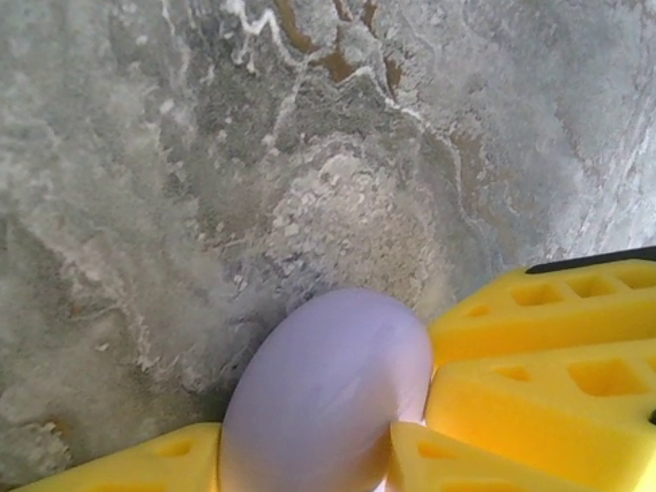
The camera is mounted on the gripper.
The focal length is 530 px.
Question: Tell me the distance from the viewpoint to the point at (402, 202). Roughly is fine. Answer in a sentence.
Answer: The photo places the point at (402, 202) at a depth of 11 centimeters.

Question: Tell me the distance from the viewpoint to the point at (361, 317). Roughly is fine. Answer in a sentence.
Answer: The photo places the point at (361, 317) at a depth of 9 centimeters.

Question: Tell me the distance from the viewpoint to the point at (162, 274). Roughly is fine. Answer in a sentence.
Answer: The photo places the point at (162, 274) at a depth of 7 centimeters.

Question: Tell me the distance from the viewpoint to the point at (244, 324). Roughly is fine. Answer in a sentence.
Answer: The photo places the point at (244, 324) at a depth of 9 centimeters.

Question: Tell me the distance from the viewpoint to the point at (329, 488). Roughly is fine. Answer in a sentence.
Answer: The photo places the point at (329, 488) at a depth of 8 centimeters.

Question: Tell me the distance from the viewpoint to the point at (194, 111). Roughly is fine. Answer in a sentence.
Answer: The photo places the point at (194, 111) at a depth of 7 centimeters.

